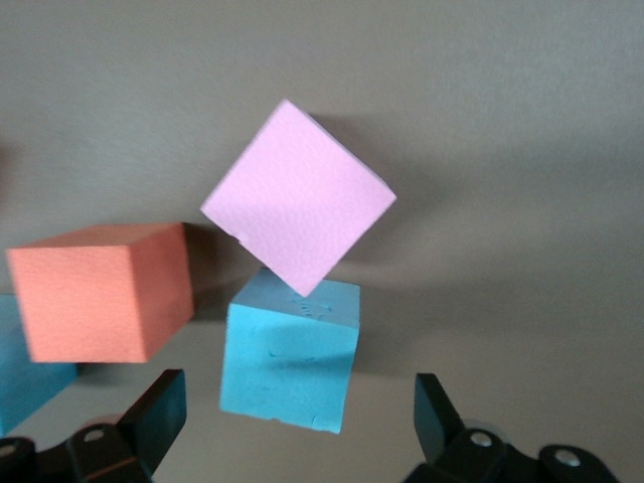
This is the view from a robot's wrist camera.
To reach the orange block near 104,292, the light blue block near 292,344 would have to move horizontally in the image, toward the left.
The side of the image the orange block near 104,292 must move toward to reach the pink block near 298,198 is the right.
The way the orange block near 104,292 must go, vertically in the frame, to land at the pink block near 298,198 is up.
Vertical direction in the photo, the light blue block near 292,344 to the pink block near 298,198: up.
